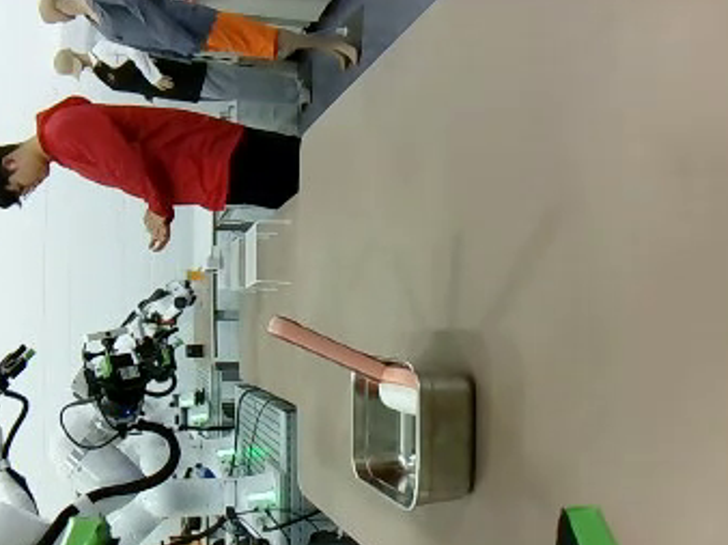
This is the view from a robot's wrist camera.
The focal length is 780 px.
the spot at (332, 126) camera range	109.2 cm
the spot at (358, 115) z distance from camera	97.5 cm
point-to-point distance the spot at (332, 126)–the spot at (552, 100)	58.7 cm
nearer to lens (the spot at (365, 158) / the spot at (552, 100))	the spot at (552, 100)
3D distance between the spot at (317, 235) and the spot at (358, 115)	24.6 cm
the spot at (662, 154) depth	42.2 cm
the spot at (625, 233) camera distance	45.5 cm
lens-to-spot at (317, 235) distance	116.5 cm
